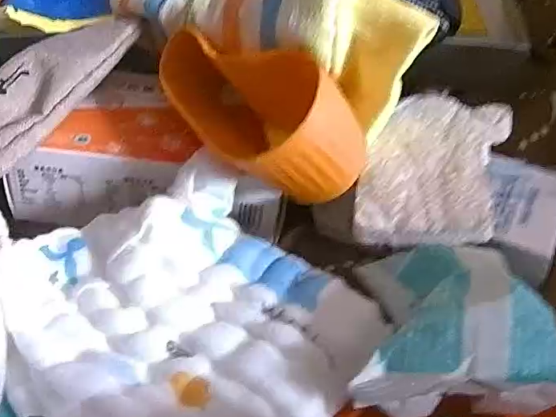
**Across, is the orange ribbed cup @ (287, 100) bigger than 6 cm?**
No.

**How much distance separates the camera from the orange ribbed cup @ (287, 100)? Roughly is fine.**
Around 22 cm.

